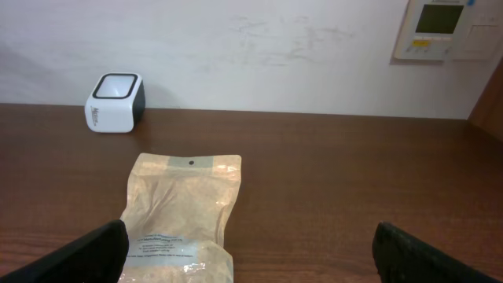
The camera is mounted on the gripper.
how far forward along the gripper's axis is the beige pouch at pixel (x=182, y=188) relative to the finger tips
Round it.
0.20 metres
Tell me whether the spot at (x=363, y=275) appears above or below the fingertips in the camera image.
below
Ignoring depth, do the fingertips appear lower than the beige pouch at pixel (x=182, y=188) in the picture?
yes
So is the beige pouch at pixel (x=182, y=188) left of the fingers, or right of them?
left
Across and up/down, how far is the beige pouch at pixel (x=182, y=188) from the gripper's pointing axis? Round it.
left by 0.09 metres, down by 0.12 metres
